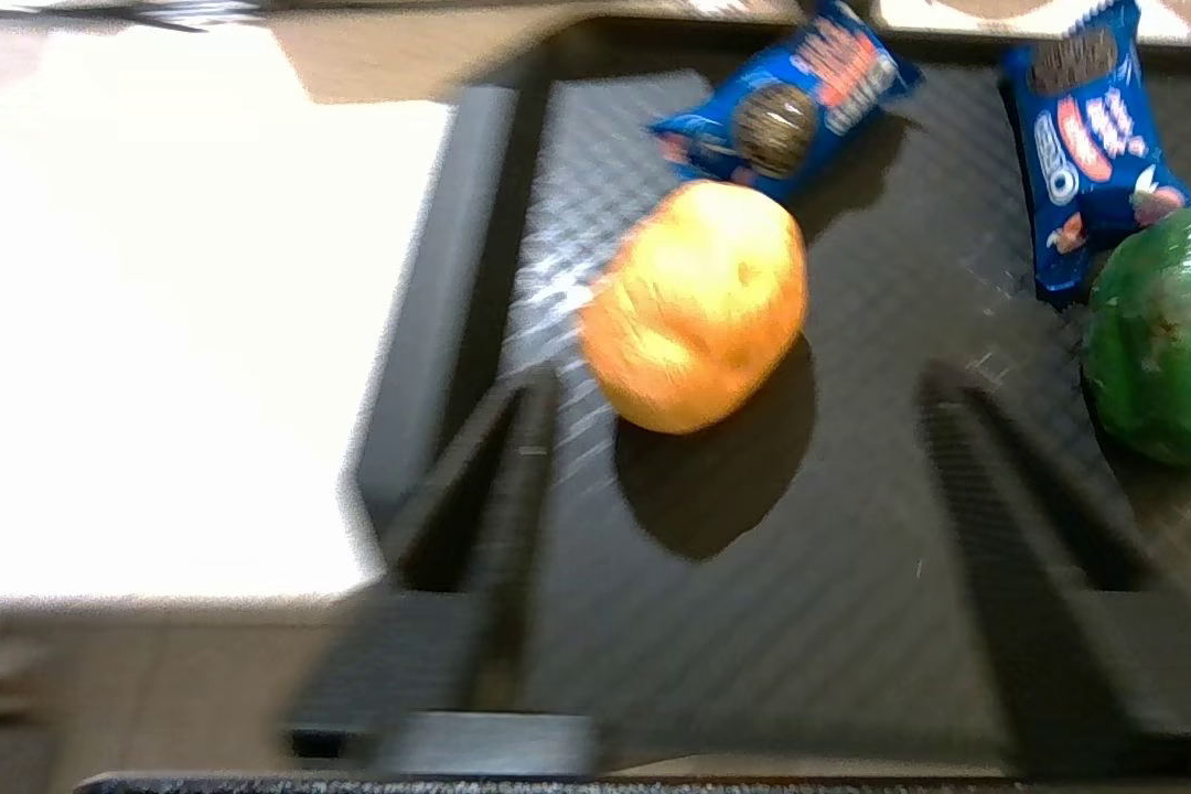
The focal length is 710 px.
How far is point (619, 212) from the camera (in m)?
0.302
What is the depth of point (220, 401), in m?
0.274
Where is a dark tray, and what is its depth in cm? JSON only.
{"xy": [743, 615], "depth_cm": 22.9}
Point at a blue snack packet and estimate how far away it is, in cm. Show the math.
Location: (812, 86)
Edge pixels: (695, 178), (880, 42)
Span in pixels = sqrt((880 - 695)^2 + (178 - 42)^2) = 230 px
Actual span: about 9.0 cm
Distance from the camera = focal length * actual span / span in pixels = 710 * 9.0 / 230 = 27.8 cm
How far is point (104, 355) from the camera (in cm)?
28.1
